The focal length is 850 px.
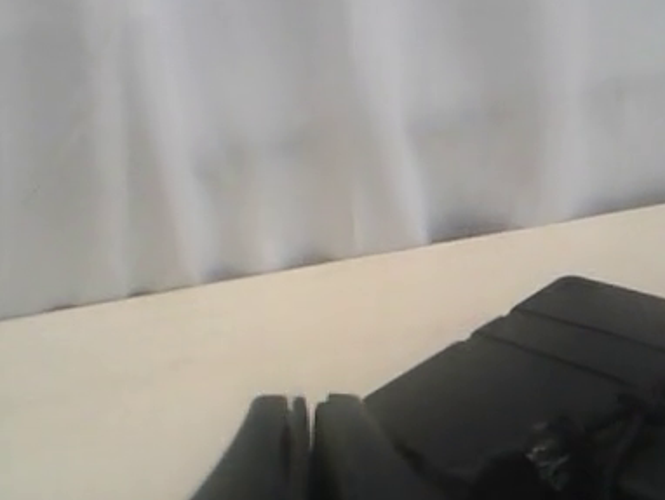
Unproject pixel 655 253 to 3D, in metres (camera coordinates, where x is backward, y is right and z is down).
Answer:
(-0.687, 0.256, 0.003)

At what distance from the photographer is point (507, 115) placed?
0.731 meters

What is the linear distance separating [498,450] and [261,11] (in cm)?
39.5

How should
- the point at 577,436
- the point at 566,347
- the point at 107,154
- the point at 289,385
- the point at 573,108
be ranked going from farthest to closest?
1. the point at 573,108
2. the point at 107,154
3. the point at 289,385
4. the point at 566,347
5. the point at 577,436

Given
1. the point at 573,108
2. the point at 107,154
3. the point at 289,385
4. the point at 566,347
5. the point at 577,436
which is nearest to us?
the point at 577,436

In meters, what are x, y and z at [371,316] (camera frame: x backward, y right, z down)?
(-0.632, 0.029, 0.049)

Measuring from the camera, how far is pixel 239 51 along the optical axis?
2.125ft

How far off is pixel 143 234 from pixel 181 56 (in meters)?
0.143

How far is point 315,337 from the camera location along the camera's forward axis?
609 millimetres

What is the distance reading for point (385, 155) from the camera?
28.02 inches

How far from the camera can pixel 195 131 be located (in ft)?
2.170

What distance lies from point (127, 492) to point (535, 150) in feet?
1.509

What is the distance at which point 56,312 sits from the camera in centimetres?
68.8

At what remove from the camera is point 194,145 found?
66.5cm

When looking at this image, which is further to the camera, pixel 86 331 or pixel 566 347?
pixel 86 331

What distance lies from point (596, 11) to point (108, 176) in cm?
41.6

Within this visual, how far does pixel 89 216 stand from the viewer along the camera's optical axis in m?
0.661

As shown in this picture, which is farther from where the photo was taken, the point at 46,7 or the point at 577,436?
the point at 46,7

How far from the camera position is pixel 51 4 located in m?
0.588

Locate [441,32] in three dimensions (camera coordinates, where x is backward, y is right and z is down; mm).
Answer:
(-688, 86, -173)

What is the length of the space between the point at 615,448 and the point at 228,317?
1.159 ft

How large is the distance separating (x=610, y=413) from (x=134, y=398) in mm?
306

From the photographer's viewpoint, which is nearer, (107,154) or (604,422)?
(604,422)
